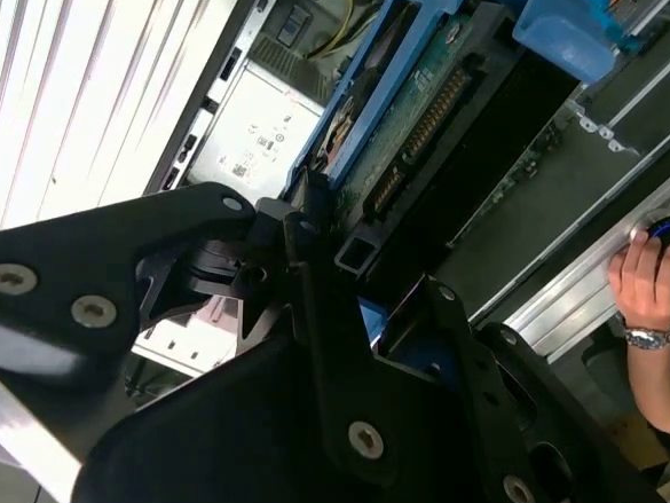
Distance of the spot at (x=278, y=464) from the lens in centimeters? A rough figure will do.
6 centimetres.
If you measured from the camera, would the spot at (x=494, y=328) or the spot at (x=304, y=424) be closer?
The spot at (x=304, y=424).
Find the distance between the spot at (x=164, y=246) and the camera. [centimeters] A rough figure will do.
9 centimetres.
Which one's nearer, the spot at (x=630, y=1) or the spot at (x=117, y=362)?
The spot at (x=117, y=362).
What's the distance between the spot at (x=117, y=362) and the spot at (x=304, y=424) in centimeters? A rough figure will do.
3 centimetres.
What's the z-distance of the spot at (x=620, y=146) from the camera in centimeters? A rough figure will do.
38 centimetres.
